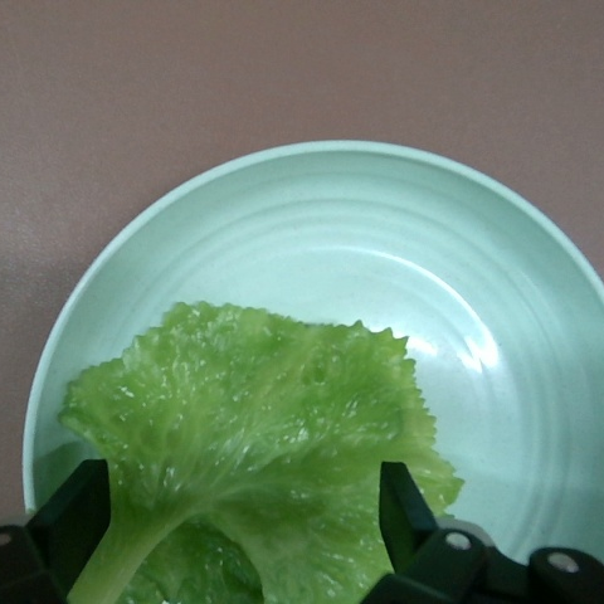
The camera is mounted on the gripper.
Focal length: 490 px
Operator: Which way should the end effector shift to line up with the round pale mint green plate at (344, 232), left or right?
Robot: right
Operator: Up or down, and how much, to bring the fingers in line with the lettuce in the wrist camera picture? (Unit: m) Positive means down.
Robot: -0.025
Operator: Would the round pale mint green plate remain out ahead of the end effector after it moves 0.024 metres forward? (yes/no)
Robot: no
